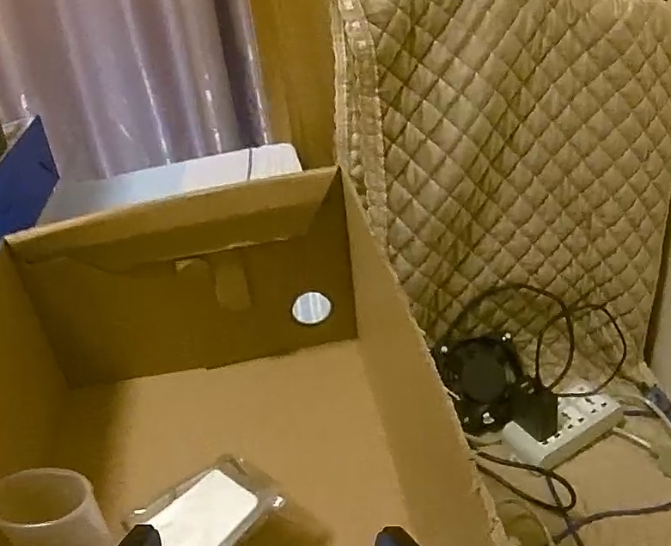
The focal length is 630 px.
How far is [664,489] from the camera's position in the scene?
67.0 centimetres

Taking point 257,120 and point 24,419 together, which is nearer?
point 24,419

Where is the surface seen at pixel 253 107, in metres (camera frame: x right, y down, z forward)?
(-0.189, -0.405, 1.527)

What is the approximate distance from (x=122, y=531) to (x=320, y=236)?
0.680ft

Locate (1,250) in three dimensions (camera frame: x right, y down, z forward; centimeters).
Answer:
(-19.7, -1.9, 34.8)

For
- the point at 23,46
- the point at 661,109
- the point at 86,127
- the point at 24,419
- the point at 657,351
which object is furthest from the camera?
the point at 86,127

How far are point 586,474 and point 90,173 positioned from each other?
54.09 inches

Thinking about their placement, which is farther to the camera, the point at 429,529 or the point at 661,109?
the point at 661,109

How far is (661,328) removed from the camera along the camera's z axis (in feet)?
2.682

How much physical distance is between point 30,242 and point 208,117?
1.203 m

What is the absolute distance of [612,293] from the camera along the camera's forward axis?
2.586 ft

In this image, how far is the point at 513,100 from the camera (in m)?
0.676

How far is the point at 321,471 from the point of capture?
0.350m

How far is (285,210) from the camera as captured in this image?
0.374 metres

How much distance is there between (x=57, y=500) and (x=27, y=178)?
47.0cm

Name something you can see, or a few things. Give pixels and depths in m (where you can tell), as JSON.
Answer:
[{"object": "clear plastic cup", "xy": [46, 515]}, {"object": "power strip", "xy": [570, 429], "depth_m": 0.729}, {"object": "clear case", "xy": [210, 511]}, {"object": "open cardboard box", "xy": [407, 395]}, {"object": "quilted chair", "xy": [510, 137], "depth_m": 0.695}]

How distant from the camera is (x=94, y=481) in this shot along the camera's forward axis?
1.149 ft

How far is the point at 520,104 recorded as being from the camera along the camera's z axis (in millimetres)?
680
